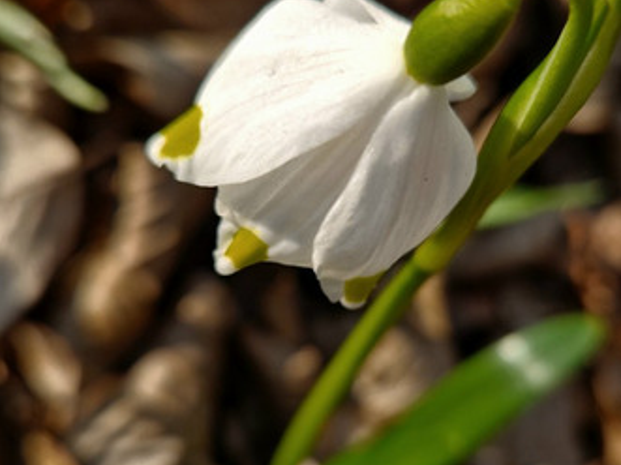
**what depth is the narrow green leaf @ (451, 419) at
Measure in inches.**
8.7 in

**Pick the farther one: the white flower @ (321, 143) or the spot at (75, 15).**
the spot at (75, 15)

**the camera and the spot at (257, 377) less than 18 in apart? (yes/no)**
yes

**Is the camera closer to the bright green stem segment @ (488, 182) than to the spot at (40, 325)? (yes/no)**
yes

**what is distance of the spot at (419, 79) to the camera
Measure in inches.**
6.5 in

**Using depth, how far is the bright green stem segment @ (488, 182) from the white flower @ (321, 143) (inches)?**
0.8 in

